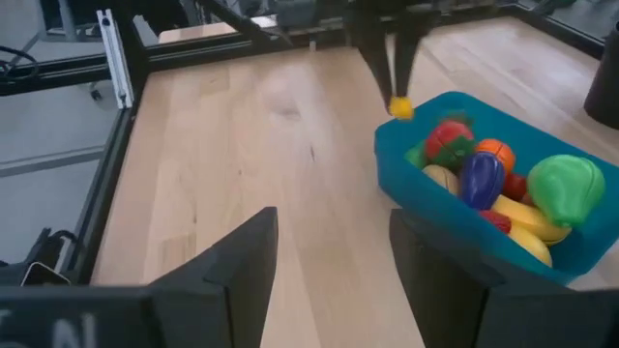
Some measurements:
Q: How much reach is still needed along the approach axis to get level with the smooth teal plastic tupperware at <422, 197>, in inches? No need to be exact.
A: The smooth teal plastic tupperware at <422, 197>: 6 in.
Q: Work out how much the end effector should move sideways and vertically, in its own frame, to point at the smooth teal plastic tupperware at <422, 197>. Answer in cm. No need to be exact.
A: Go 9 cm right and 7 cm down.
